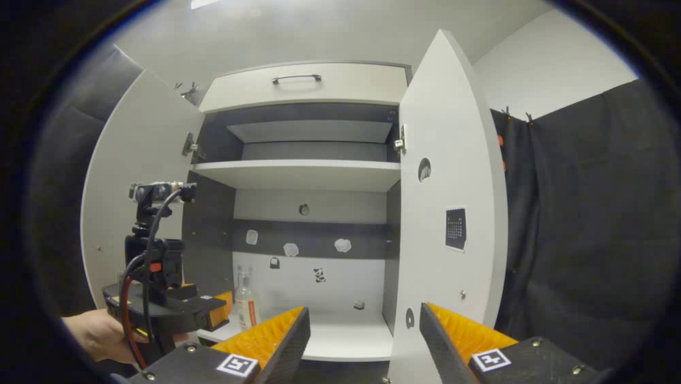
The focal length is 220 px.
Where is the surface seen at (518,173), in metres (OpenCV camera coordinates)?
(0.865, -0.136, 0.819)

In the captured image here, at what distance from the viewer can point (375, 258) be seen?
64.5 centimetres

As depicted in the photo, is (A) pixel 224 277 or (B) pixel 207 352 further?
(A) pixel 224 277

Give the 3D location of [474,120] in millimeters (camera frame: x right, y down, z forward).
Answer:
(119, -78, 164)

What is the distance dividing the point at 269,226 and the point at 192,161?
13.39 inches

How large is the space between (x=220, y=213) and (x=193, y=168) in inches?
7.84

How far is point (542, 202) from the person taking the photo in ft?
2.483

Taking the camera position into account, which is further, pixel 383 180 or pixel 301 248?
pixel 301 248

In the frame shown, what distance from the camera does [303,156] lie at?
0.716 metres

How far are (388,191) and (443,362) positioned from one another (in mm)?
602

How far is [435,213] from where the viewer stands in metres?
0.251

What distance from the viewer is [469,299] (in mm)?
144

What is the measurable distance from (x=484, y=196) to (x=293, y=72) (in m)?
0.547

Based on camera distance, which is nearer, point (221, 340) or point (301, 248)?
point (221, 340)

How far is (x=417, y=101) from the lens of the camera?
0.332 meters

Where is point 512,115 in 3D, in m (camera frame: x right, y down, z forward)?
(1.188, -0.682, 1.123)

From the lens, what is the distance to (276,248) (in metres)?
0.655

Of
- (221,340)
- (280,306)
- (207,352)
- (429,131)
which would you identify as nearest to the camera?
(207,352)

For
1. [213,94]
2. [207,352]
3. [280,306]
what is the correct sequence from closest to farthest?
[207,352] → [213,94] → [280,306]

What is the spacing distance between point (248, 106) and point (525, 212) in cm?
118.1

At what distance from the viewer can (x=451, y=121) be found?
0.213m

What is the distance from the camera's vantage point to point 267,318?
54.7 centimetres

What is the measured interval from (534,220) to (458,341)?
3.726 ft
